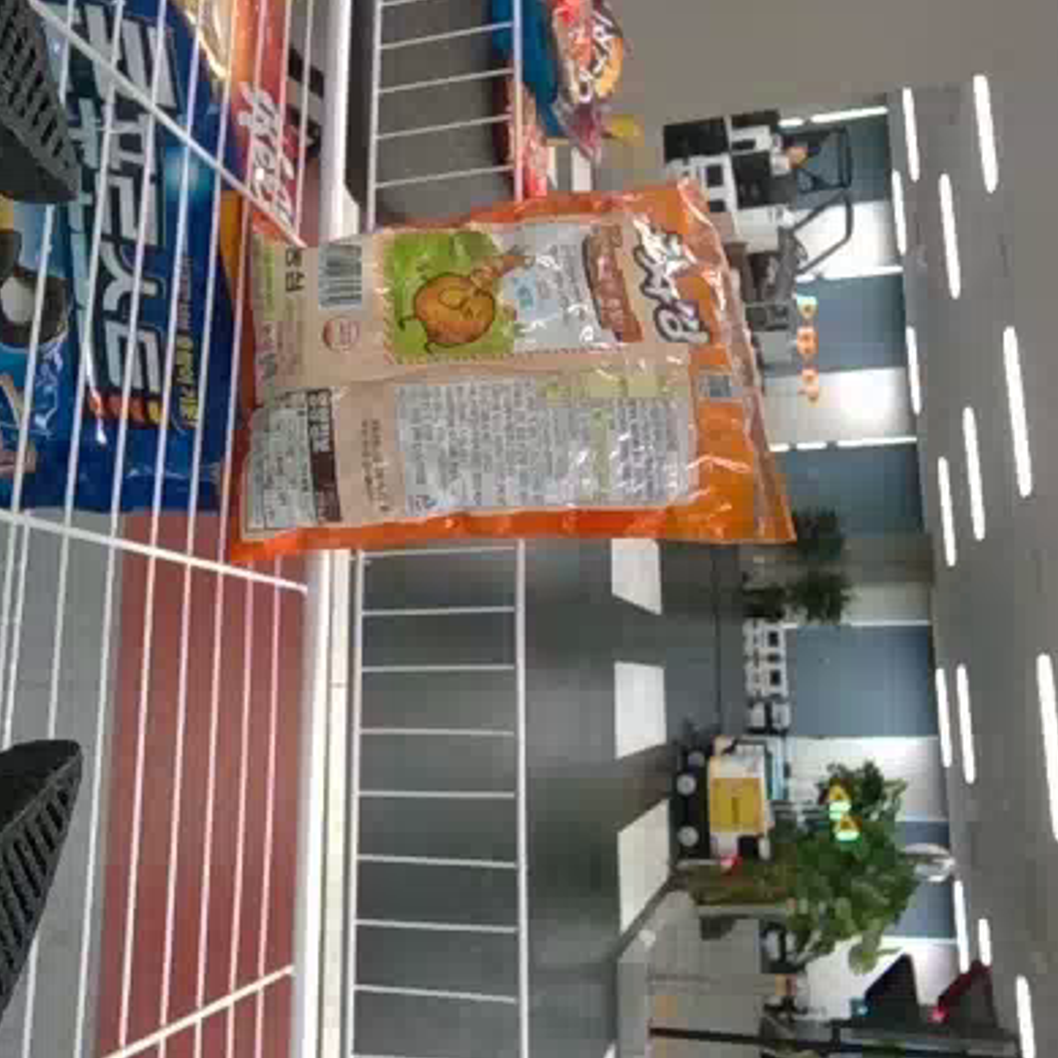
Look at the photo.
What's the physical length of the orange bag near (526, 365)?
20.4 centimetres
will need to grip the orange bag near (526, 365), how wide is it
14.4 centimetres
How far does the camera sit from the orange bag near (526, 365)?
42.3 centimetres
